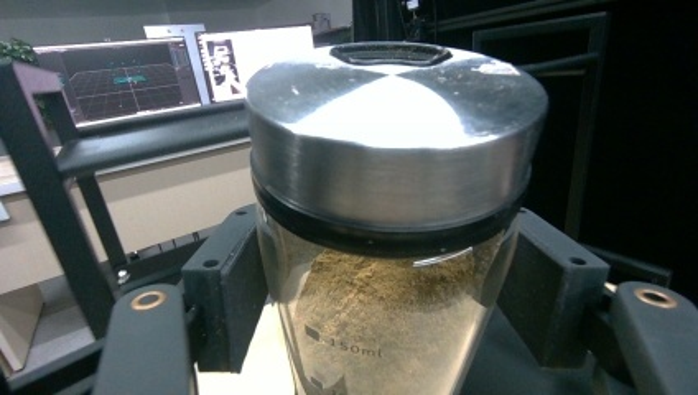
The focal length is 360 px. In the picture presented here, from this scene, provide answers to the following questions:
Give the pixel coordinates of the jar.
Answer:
(387, 206)

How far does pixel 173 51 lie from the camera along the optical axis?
5.439 feet

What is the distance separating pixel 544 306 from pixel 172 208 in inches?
60.81

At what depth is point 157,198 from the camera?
1387 mm

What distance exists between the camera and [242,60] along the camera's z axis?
1.785 m

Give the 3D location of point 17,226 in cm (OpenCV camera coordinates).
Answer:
(-111.2, 9.5, 118.9)

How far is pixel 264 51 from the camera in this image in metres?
1.826

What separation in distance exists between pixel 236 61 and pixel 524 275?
6.317ft

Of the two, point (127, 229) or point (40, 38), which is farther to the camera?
point (40, 38)

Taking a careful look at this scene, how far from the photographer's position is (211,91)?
5.783 ft

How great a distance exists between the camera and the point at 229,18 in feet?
16.258

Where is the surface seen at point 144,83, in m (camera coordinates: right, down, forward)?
(-0.934, -0.523, 1.618)

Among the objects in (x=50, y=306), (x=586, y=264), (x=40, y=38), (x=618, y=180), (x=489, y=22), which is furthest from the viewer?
(x=40, y=38)

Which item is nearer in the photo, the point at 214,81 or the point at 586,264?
the point at 586,264

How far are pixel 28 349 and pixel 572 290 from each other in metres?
1.996

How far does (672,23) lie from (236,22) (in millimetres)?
5297

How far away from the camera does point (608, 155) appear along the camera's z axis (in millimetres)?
788

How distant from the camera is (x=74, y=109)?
1500 millimetres
